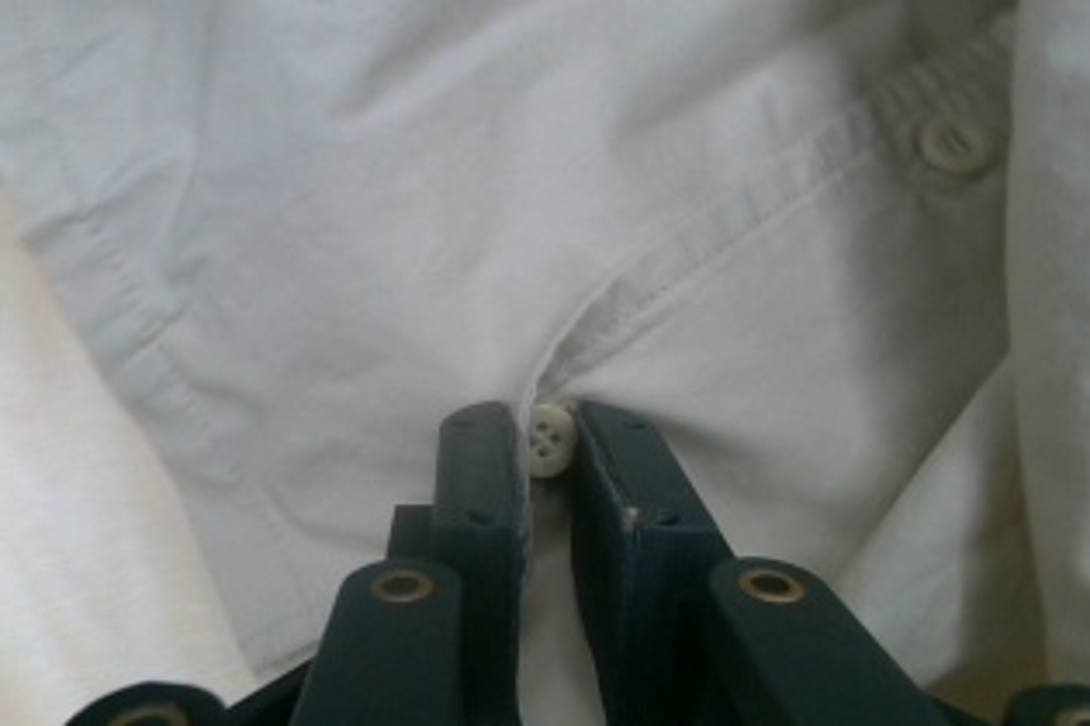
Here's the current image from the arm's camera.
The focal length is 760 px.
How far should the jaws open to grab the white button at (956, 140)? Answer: About 1.2 cm.
